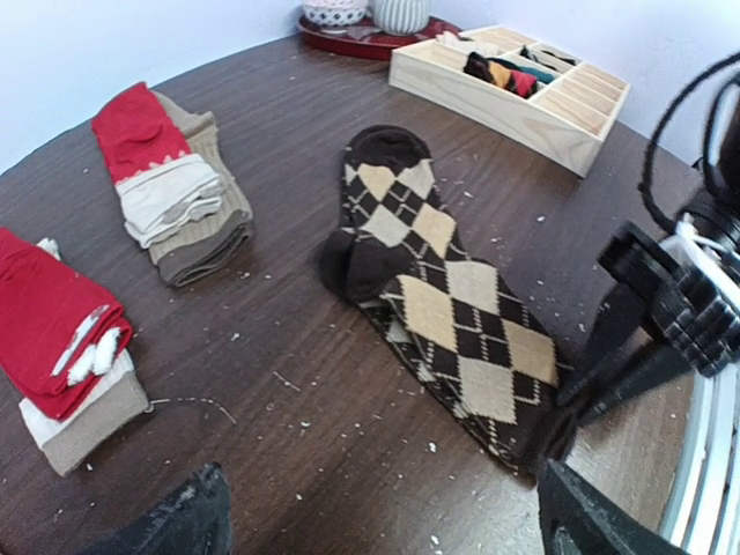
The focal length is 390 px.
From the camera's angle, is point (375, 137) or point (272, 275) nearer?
point (272, 275)

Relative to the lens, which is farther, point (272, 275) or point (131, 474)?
point (272, 275)

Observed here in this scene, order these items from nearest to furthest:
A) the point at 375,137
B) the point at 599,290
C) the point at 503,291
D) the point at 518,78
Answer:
the point at 503,291 < the point at 599,290 < the point at 375,137 < the point at 518,78

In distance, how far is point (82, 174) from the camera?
0.309m

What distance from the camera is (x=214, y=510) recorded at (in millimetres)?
82

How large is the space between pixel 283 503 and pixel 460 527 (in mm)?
90

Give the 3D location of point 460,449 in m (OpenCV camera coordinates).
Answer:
(0.043, 0.087, 0.196)

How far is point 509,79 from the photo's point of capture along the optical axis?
1.272 ft

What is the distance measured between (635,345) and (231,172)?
0.343 meters

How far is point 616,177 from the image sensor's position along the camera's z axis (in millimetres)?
389

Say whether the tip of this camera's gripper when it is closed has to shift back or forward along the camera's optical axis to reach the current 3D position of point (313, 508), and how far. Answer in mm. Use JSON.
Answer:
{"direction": "forward", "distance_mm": 77}

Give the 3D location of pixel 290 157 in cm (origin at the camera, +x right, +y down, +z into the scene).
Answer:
(-8.3, -12.0, 33.7)

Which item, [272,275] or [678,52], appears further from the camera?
[678,52]

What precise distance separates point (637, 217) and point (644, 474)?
0.268 metres

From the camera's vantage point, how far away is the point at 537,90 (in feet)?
1.348

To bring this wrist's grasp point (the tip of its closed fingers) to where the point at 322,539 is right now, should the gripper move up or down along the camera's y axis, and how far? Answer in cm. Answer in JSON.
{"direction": "down", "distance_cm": 7.0}

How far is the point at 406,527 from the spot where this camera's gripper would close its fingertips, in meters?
0.101

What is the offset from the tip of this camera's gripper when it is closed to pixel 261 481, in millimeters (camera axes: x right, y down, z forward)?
(-61, 46, 82)

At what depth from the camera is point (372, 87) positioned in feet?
1.466

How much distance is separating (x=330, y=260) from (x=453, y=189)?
14.4cm

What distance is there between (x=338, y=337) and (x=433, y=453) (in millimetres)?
88

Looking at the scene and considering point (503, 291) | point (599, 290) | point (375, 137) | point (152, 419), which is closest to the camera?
point (152, 419)

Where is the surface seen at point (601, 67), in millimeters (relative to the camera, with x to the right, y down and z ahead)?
(387, -387, 531)

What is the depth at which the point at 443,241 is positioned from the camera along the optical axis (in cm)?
27.2

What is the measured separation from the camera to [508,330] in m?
0.229

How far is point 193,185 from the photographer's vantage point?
0.270 meters

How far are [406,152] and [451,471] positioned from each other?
25.8 centimetres
